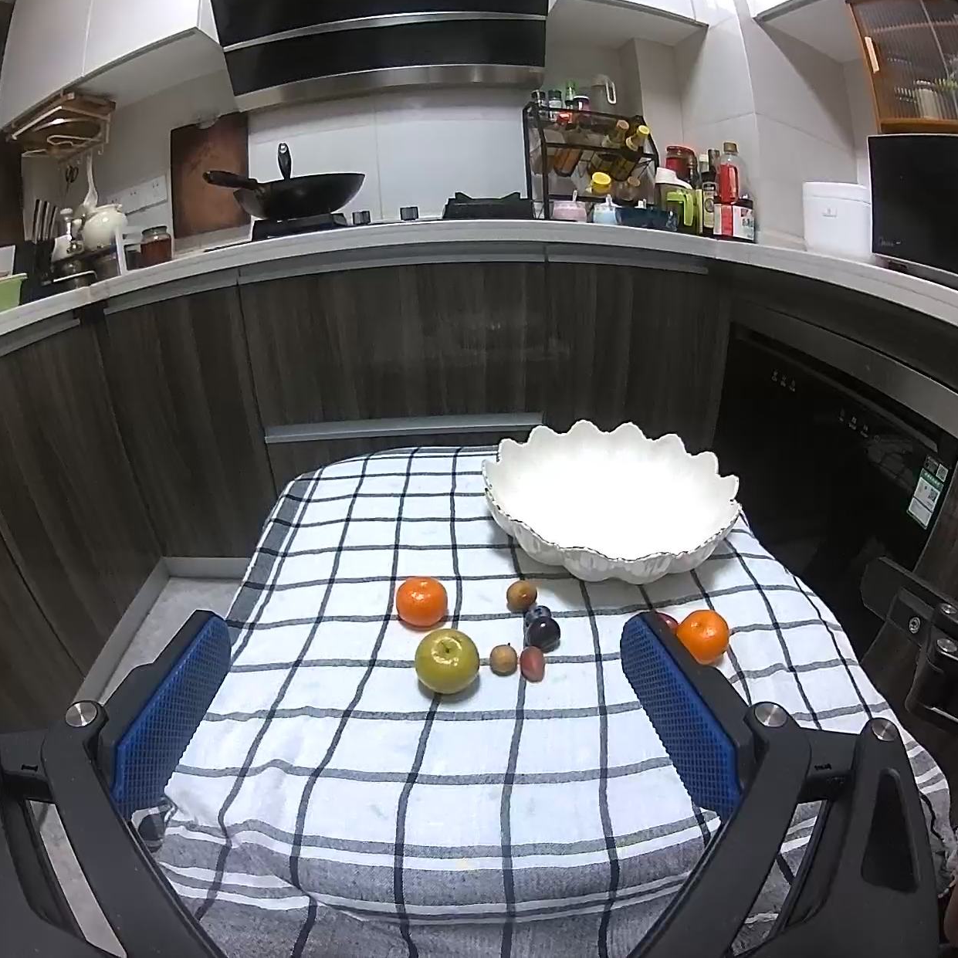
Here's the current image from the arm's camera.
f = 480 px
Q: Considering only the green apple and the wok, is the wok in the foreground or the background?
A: the background
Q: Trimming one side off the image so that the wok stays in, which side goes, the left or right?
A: right
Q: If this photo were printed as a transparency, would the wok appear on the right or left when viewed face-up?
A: left
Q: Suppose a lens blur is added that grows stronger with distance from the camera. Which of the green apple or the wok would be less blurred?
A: the green apple
